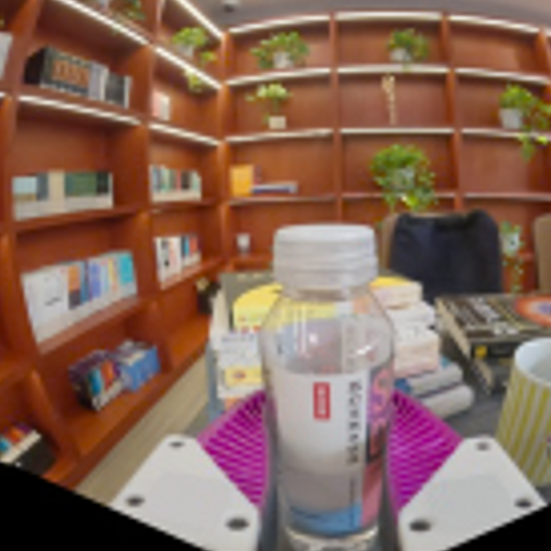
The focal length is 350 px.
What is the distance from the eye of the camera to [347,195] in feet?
7.415

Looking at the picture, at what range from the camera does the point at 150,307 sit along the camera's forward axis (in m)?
1.799

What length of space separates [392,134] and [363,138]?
19.8 centimetres

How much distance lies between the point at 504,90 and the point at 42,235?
2.924 meters

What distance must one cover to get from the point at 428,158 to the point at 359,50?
0.924 metres

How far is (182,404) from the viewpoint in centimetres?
170.6

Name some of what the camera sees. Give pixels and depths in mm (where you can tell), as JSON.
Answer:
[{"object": "pale green cup", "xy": [548, 408], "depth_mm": 157}, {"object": "clear plastic water bottle", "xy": [327, 396]}]

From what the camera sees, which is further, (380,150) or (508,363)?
(380,150)

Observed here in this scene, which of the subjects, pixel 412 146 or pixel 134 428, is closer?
pixel 134 428

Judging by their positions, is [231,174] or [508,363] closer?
[508,363]

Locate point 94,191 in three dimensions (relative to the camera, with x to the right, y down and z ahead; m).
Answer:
(-0.888, -0.380, 1.497)

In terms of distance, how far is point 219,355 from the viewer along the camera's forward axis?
31.9cm

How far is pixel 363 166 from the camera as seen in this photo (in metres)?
2.270

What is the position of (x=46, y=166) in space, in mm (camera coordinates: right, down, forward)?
(-1069, -453, 1281)

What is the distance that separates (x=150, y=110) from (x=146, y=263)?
776mm

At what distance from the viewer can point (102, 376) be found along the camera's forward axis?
151.8cm

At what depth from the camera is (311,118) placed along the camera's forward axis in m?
2.279

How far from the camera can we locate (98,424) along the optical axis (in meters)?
1.351
